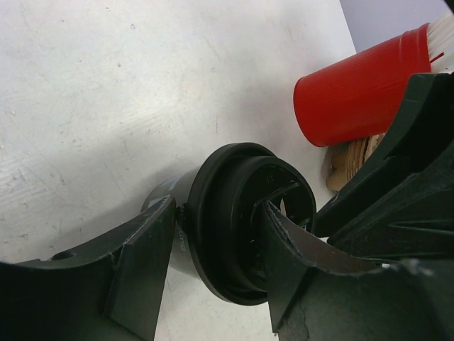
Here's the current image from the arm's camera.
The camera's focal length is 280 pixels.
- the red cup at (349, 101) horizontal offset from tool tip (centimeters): right: 15
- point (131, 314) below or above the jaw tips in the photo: below
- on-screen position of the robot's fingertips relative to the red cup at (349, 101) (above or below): below
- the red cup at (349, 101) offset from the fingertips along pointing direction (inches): 8
